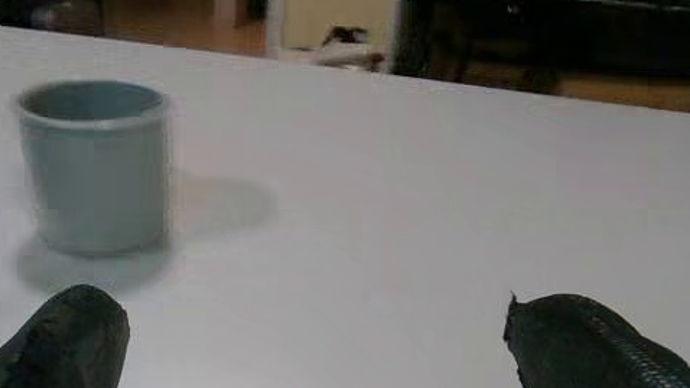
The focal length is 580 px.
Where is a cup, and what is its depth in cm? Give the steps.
Location: (95, 165)
Edges: (29, 171), (169, 165)
Span in the image = sqrt((169 - 29)^2 + (171 - 165)^2) = 140 px
Physical span: about 7.1 cm
Depth = focal length * physical span / span in the image = 580 * 7.1 / 140 = 29.4 cm
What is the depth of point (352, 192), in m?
0.402
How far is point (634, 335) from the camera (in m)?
0.077
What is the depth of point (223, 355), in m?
0.257
